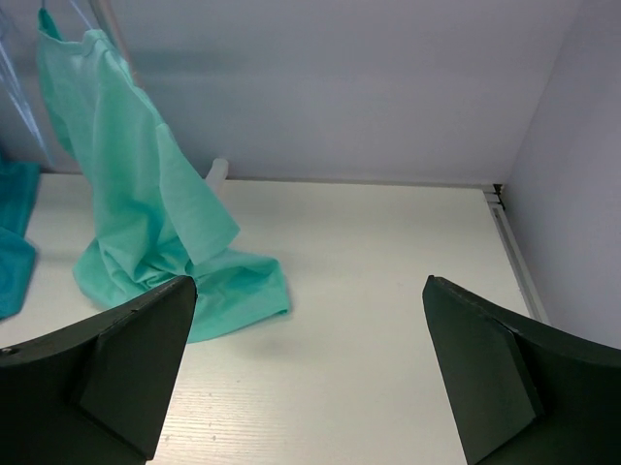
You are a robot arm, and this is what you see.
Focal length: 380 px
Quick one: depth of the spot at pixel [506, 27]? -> ~0.563 m.
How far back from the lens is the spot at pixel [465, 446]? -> ~0.111 m.
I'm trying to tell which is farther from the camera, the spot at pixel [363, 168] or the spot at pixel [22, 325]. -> The spot at pixel [363, 168].
